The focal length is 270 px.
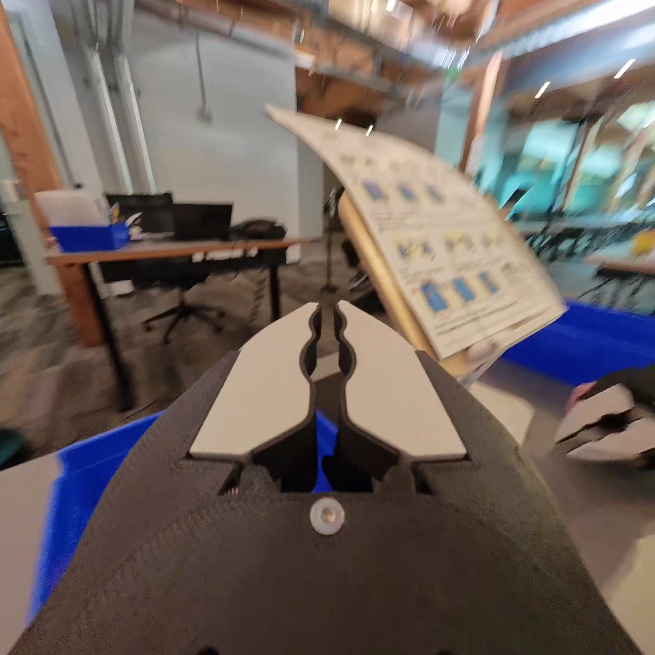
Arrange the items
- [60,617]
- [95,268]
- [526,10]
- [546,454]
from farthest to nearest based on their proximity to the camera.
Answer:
1. [526,10]
2. [95,268]
3. [546,454]
4. [60,617]

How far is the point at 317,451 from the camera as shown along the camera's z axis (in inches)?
11.72

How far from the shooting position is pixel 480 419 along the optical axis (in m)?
0.071

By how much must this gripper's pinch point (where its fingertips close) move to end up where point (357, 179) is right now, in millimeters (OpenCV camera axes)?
(33, -156, 166)

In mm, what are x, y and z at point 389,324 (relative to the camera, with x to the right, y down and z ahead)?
(592, -31, 2613)

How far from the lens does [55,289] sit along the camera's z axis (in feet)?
10.929

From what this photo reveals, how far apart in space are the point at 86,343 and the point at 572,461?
2.764 metres

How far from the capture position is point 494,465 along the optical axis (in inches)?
2.39

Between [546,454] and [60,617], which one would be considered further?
[546,454]

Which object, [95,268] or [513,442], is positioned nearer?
[513,442]

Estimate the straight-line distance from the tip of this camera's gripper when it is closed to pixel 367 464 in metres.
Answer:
0.086

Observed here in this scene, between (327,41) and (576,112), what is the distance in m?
4.049

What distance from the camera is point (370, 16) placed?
2.886 meters

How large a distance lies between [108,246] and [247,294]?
7.453ft

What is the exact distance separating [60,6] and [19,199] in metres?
2.333

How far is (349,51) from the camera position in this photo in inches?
153.82

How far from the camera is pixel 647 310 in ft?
9.050

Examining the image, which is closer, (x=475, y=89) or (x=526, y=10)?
(x=526, y=10)

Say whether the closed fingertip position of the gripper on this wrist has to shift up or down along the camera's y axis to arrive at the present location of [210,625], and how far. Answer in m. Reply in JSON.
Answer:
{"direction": "down", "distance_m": 0.052}

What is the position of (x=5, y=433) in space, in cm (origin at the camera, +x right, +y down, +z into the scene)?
(-144.3, 47.5, 123.2)

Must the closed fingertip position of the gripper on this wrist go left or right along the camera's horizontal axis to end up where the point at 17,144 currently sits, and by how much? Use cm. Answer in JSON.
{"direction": "left", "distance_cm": 179.8}

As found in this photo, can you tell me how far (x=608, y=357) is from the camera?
45.2 centimetres

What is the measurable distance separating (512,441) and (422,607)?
0.042 m

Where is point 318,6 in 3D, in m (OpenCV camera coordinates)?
(-0.088, -3.009, 2.574)

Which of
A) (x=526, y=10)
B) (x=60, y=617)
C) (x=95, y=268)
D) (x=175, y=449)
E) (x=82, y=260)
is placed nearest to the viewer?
(x=60, y=617)

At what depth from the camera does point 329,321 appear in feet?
8.722

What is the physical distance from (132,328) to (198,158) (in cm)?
261.5
